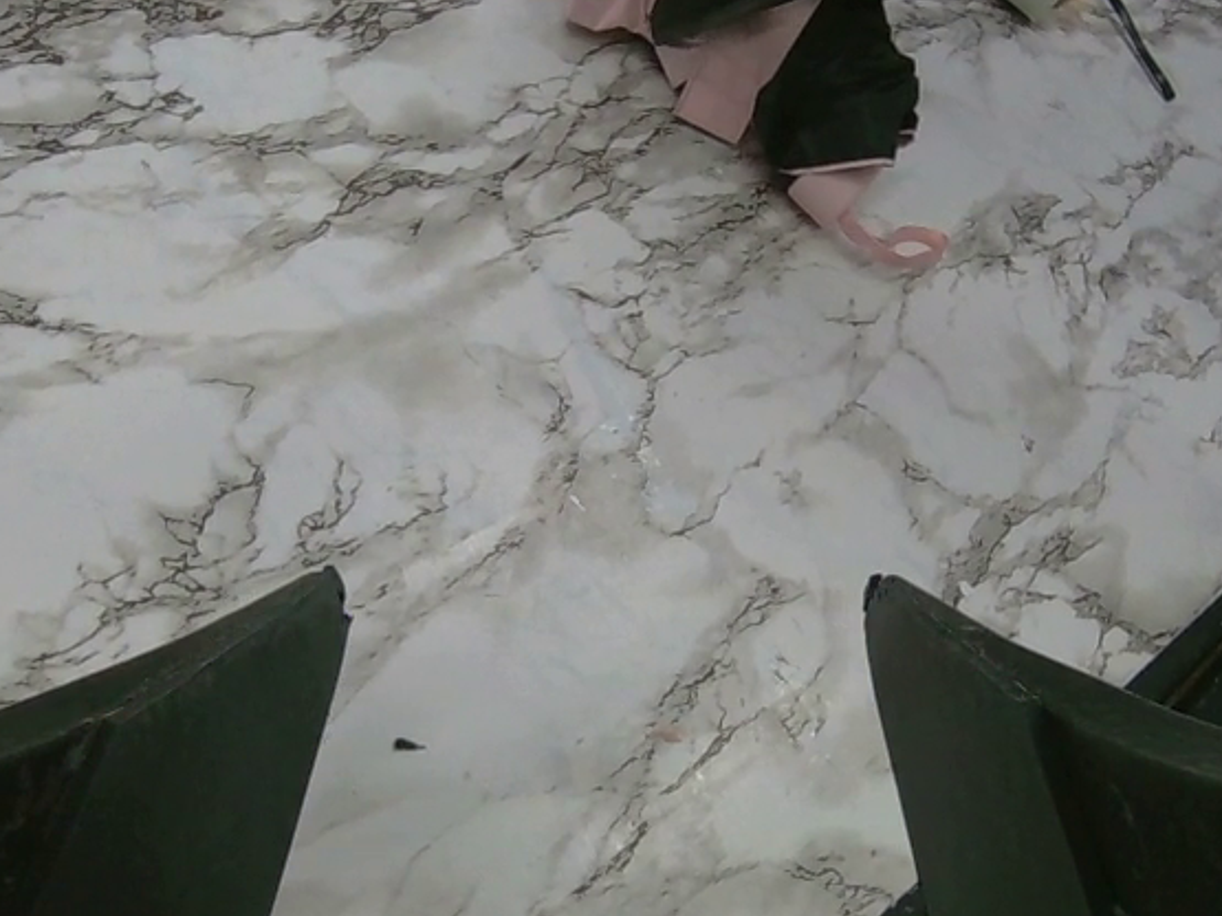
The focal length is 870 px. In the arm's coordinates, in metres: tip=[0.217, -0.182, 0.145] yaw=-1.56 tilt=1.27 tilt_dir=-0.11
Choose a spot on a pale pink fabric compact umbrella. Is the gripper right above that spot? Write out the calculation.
Pale pink fabric compact umbrella: pixel (798, 64)
Spot straight below the gripper: (462, 696)
Error right in the image ≈ 0.103 m
Error up in the image ≈ 0.239 m
Image right, in the arm's axes = (cos(yaw), sin(yaw)) = (cos(-1.56), sin(-1.56)) = (0.011, -1.000)
Image up, in the arm's axes = (-sin(yaw), cos(yaw)) = (1.000, 0.011)
Move = error right · image right + error up · image up = 0.103 · (0.011, -1.000) + 0.239 · (1.000, 0.011) = (0.240, -0.100) m
Goal = tip + move = (0.217, -0.182) + (0.240, -0.100) = (0.457, -0.282) m
Distance to move = √(0.240² + (-0.100)²) = 0.260 m
Lined up (within 0.02 m)? 0.260 ≥ 0.02, so no
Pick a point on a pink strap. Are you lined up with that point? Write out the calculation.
Pink strap: pixel (826, 197)
Spot straight below the gripper: (462, 696)
Error right in the image ≈ 0.131 m
Error up in the image ≈ 0.207 m
Image right, in the arm's axes = (cos(yaw), sin(yaw)) = (cos(-1.56), sin(-1.56)) = (0.011, -1.000)
Image up, in the arm's axes = (-sin(yaw), cos(yaw)) = (1.000, 0.011)
Move = error right · image right + error up · image up = 0.131 · (0.011, -1.000) + 0.207 · (1.000, 0.011) = (0.208, -0.129) m
Goal = tip + move = (0.217, -0.182) + (0.208, -0.129) = (0.425, -0.311) m
Distance to move = √(0.208² + (-0.129)²) = 0.245 m
Lined up (within 0.02 m)? 0.245 ≥ 0.02, so no
